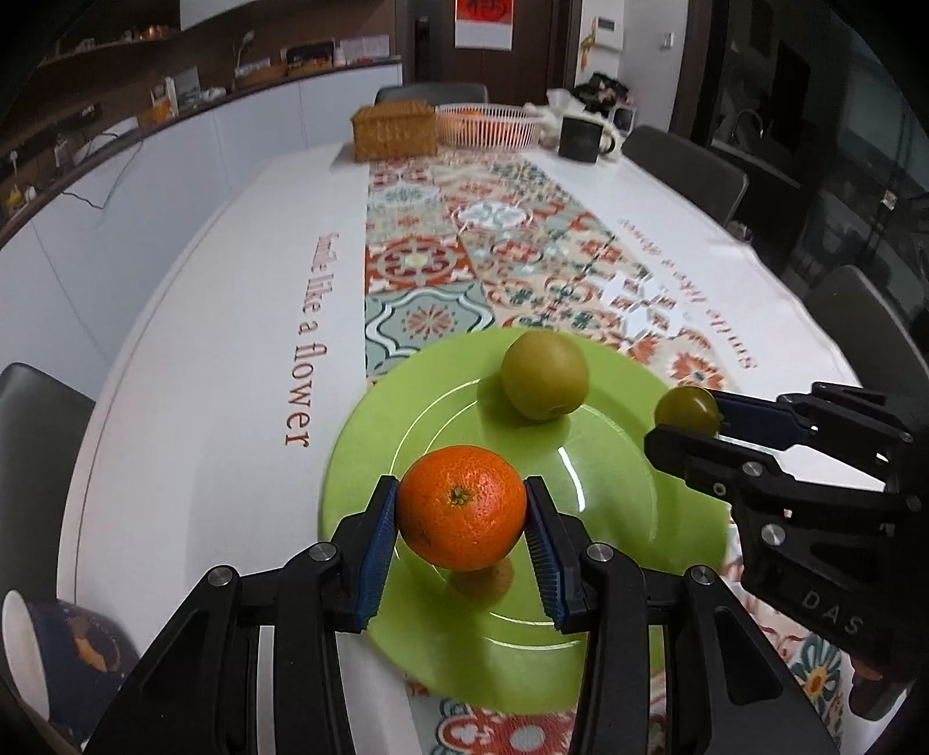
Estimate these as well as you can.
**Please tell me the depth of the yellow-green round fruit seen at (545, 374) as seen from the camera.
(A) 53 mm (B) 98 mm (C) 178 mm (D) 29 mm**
C

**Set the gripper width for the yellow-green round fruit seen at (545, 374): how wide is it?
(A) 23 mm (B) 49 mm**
B

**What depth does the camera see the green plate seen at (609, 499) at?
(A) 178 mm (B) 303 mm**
A

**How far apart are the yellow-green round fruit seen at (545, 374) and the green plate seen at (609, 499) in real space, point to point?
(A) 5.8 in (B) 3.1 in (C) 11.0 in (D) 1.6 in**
B

